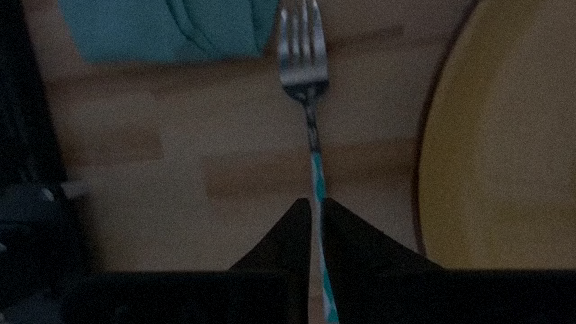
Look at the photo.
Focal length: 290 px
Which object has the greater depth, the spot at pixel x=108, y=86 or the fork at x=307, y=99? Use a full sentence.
In terms of distance to the camera, between the spot at pixel x=108, y=86 and the fork at x=307, y=99 the larger belongs to the spot at pixel x=108, y=86.

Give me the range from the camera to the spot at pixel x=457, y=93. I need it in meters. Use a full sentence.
The spot at pixel x=457, y=93 is at a depth of 0.120 m.

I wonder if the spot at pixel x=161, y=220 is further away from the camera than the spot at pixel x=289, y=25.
yes

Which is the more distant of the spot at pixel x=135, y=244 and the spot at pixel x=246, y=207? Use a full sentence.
Of the two, the spot at pixel x=135, y=244 and the spot at pixel x=246, y=207, the farther is the spot at pixel x=135, y=244.

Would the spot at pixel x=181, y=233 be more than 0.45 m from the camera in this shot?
no

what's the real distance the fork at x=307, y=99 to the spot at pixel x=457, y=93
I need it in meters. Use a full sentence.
The actual distance between the fork at x=307, y=99 and the spot at pixel x=457, y=93 is close to 0.072 m.

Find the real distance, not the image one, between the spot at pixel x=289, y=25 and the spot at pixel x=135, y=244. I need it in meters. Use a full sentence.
A string stretched from the spot at pixel x=289, y=25 to the spot at pixel x=135, y=244 would measure 0.197 m.

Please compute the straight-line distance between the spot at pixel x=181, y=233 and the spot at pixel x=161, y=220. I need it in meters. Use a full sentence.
The direct distance between the spot at pixel x=181, y=233 and the spot at pixel x=161, y=220 works out to 0.019 m.

